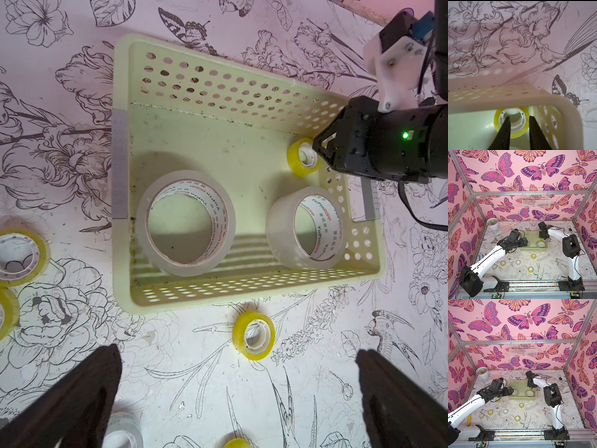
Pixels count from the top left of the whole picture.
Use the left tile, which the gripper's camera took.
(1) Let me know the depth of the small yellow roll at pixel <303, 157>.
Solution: 36.6 centimetres
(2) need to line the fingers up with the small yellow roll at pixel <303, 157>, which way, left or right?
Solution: Right
